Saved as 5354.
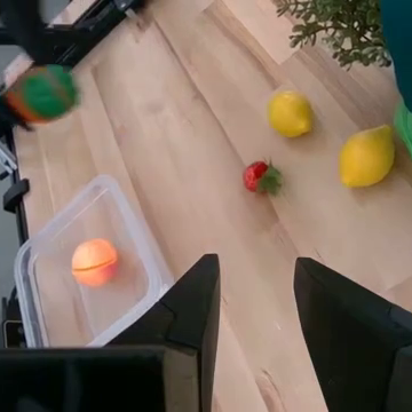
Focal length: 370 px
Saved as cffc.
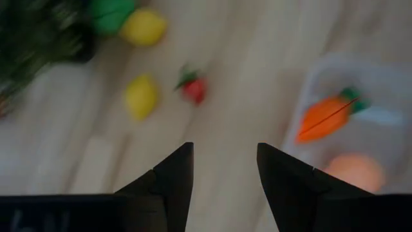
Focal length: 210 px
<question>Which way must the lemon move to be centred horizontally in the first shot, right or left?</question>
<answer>left</answer>
